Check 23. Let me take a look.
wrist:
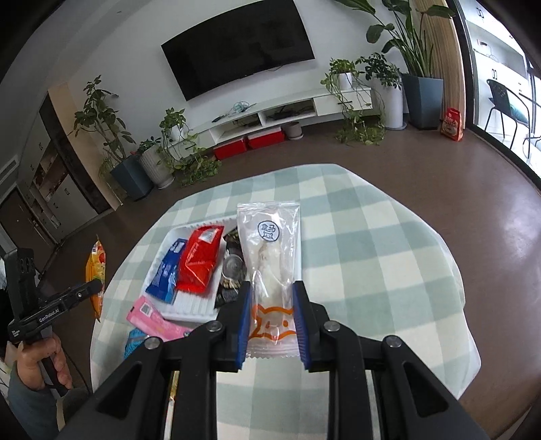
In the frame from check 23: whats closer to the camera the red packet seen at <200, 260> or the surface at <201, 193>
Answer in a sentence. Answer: Looking at the red packet seen at <200, 260> and the surface at <201, 193>, the camera sits closer to the red packet seen at <200, 260>.
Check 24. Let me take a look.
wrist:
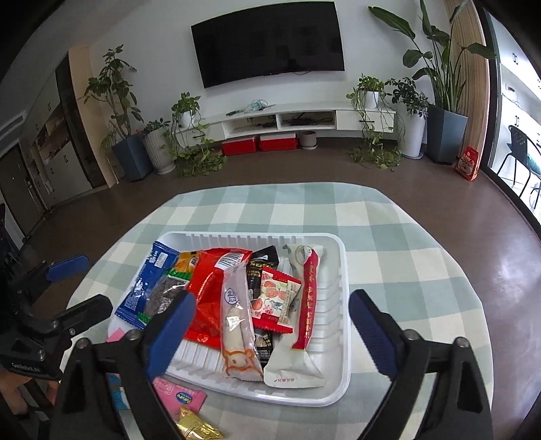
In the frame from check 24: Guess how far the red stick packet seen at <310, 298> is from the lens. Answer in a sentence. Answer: Seen from the camera, the red stick packet seen at <310, 298> lies at a depth of 180 millimetres.
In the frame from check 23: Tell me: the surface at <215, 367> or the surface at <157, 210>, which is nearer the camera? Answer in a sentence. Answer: Out of the surface at <215, 367> and the surface at <157, 210>, closest to the camera is the surface at <215, 367>.
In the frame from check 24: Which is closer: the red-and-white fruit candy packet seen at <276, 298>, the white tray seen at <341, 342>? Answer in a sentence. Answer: Of the red-and-white fruit candy packet seen at <276, 298> and the white tray seen at <341, 342>, the one in front from the camera's view is the white tray.
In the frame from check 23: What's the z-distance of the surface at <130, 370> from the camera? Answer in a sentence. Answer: Relative to the camera, the surface at <130, 370> sits at a depth of 46 millimetres.
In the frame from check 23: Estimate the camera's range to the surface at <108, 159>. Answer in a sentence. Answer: From the look of it, the surface at <108, 159> is 1897 millimetres from the camera.
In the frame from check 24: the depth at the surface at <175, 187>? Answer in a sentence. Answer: The image puts the surface at <175, 187> at a depth of 1656 millimetres.
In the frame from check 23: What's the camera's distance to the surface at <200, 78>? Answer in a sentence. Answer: Measured from the camera, the surface at <200, 78> is 1518 millimetres away.
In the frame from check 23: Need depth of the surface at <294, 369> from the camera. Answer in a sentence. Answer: Looking through the camera, the surface at <294, 369> is about 184 millimetres away.
